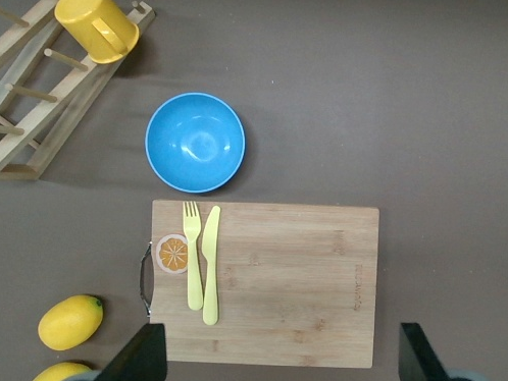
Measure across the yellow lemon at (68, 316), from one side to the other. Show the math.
Actual span ≈ 6.5 cm
Endpoints: (61, 301), (81, 342)
Span in pixels = √((81 - 61)² + (342 - 301)²) = 46 px
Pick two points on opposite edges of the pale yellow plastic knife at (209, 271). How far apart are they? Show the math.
Actual span ≈ 16.5 cm
Endpoints: (208, 324), (211, 212)
Span in pixels = √((211 - 208)² + (324 - 212)²) = 112 px
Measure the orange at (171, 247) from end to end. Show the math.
Actual span ≈ 5.5 cm
Endpoints: (171, 234), (171, 272)
Span in pixels = 272 - 234 = 38 px
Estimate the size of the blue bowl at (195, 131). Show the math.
Actual span ≈ 13.5 cm
Endpoints: (195, 93), (195, 192)
Span in pixels = 192 - 93 = 99 px
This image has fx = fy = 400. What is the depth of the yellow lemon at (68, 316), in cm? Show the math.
Depth = focal length × actual span / span in pixels = 400 × 6.5 / 46 = 56.5 cm
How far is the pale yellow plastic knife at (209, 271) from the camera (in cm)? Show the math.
Depth = focal length × actual span / span in pixels = 400 × 16.5 / 112 = 58.9 cm
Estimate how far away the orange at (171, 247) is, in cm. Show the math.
Depth = focal length × actual span / span in pixels = 400 × 5.5 / 38 = 57.9 cm
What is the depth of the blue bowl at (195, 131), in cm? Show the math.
Depth = focal length × actual span / span in pixels = 400 × 13.5 / 99 = 54.5 cm
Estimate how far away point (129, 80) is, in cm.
58.5
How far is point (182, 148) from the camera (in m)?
0.570
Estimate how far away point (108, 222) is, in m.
0.589
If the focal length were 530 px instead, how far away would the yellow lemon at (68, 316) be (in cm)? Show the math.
Depth = focal length × actual span / span in pixels = 530 × 6.5 / 46 = 74.9 cm
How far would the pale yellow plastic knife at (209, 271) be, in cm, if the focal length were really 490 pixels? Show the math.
Depth = focal length × actual span / span in pixels = 490 × 16.5 / 112 = 72.2 cm
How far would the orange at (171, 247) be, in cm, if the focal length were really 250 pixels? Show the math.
Depth = focal length × actual span / span in pixels = 250 × 5.5 / 38 = 36.2 cm
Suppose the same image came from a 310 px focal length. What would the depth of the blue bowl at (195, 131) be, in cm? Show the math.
Depth = focal length × actual span / span in pixels = 310 × 13.5 / 99 = 42.3 cm
